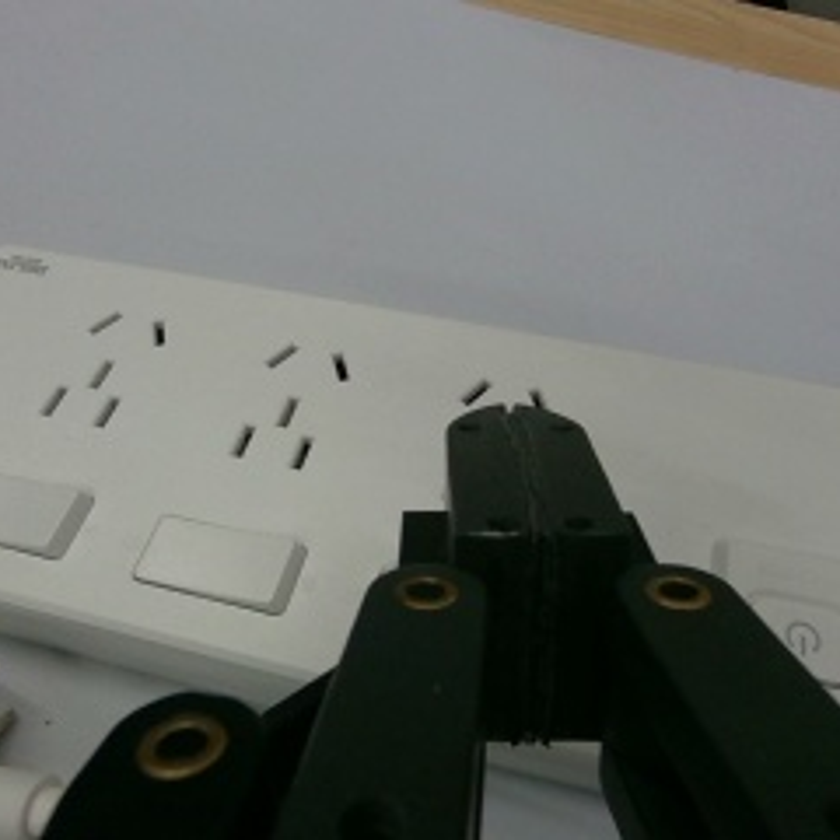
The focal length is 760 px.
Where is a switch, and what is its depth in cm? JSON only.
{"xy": [8, 512], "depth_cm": 14.4}
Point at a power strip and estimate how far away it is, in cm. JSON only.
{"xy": [131, 463], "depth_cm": 15.2}
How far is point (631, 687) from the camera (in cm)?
7.0
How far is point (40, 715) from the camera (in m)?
0.146
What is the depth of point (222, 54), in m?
0.291
